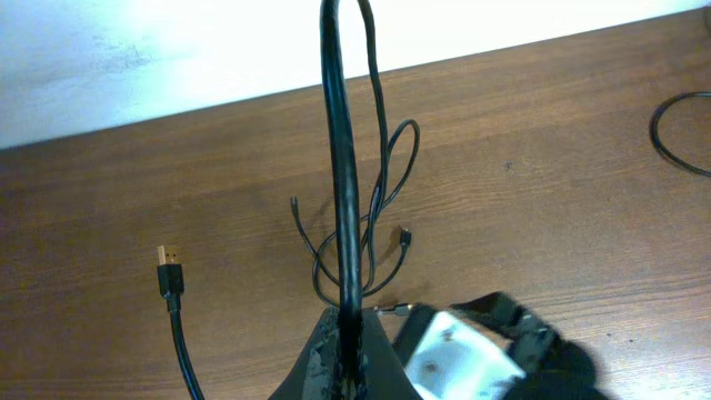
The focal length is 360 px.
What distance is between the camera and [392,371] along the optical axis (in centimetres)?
6.3

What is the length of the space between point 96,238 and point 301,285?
0.330 metres

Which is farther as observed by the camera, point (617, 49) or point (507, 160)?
point (617, 49)

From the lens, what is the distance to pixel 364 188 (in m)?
0.535

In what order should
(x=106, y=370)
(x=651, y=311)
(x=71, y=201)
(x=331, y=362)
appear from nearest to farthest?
(x=331, y=362)
(x=651, y=311)
(x=106, y=370)
(x=71, y=201)

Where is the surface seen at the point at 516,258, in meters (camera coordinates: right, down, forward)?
(0.218, 0.078, 0.489)

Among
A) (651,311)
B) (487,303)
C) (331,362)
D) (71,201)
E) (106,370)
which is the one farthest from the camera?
(71,201)

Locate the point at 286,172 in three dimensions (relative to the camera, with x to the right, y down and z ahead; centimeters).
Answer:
(-10.7, -4.3, 55.2)

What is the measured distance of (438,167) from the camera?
0.536 metres

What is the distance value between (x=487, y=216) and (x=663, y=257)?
0.764 ft

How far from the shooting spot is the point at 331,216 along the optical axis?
20.74 inches

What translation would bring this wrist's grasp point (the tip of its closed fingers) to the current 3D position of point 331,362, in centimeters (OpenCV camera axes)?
(-0.4, -0.4, -2.9)

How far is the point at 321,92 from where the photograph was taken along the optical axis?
58.8 cm

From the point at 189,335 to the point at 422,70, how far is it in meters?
0.529

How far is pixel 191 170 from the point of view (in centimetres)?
56.6

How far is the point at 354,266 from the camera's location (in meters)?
0.087

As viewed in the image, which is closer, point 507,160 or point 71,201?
point 507,160

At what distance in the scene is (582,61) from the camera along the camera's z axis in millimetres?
568

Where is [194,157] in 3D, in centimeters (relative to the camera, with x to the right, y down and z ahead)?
(-25.6, -6.9, 57.2)

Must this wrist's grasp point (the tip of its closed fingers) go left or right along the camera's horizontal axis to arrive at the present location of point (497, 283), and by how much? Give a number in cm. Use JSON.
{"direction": "right", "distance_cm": 19.0}

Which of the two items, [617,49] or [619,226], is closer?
[619,226]

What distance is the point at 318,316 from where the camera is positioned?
1.599ft

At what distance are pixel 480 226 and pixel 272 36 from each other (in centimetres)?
38.5

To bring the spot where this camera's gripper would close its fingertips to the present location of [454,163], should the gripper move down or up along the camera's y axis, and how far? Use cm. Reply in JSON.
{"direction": "up", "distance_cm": 8.8}

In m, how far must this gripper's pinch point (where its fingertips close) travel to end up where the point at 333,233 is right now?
0.422

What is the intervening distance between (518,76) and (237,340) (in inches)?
22.67

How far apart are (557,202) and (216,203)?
0.498m
